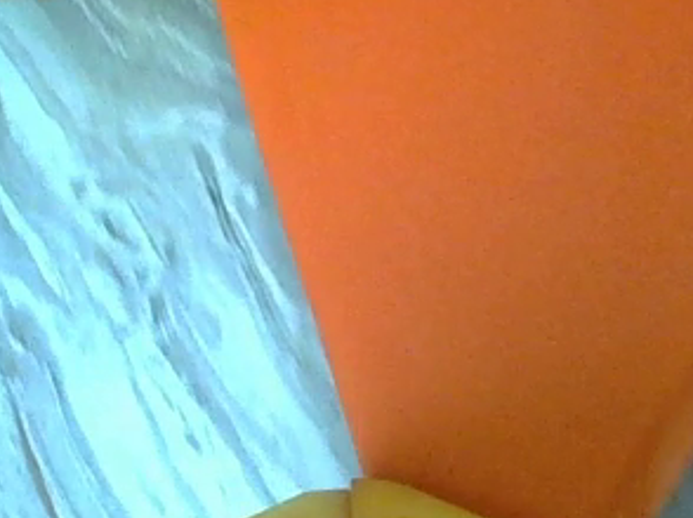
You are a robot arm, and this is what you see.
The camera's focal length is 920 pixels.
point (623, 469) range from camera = 79 mm
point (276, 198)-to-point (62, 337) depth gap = 28 mm
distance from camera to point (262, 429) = 105 mm
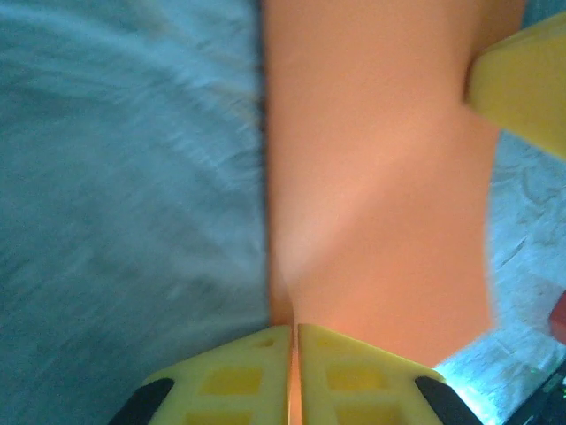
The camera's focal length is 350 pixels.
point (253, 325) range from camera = 85 mm
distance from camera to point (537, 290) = 230 mm
